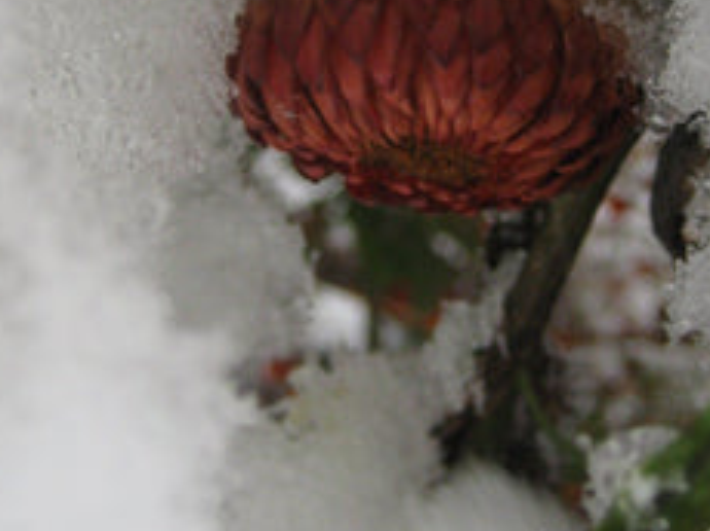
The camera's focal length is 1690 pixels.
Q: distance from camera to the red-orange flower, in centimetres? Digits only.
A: 15.3
